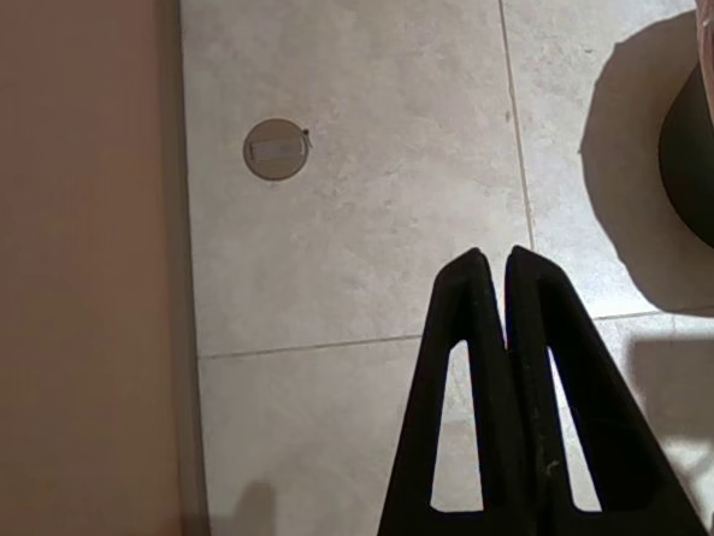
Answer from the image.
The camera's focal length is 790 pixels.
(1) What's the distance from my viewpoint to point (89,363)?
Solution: 51.4 cm
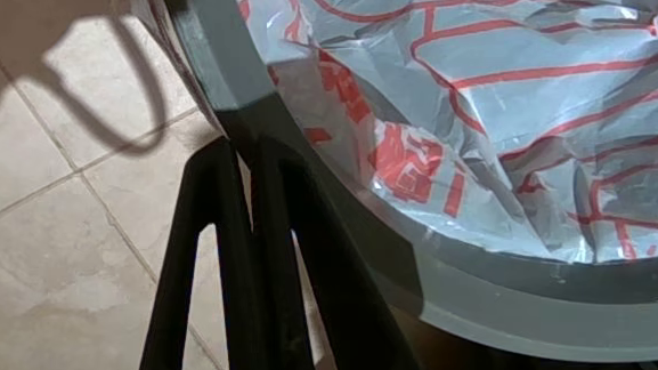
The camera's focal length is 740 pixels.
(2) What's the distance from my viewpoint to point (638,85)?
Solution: 23.1 cm
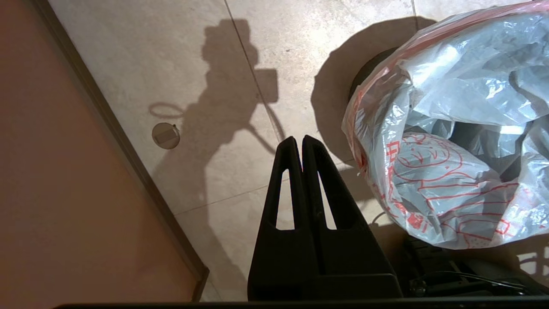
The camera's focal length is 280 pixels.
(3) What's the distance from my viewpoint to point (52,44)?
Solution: 50.0 cm
